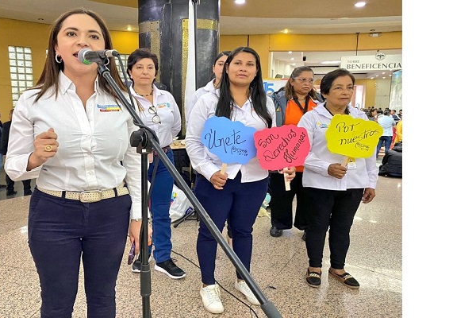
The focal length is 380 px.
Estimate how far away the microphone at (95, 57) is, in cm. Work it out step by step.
Edges: (77, 55), (118, 55)
Real span parallel to the image plane ≈ 10.5 cm
Span in the image = 118 - 77 = 41 px
Distance from the camera = focal length * real span / span in the image = 380 * 10.5 / 41 = 97.3 cm
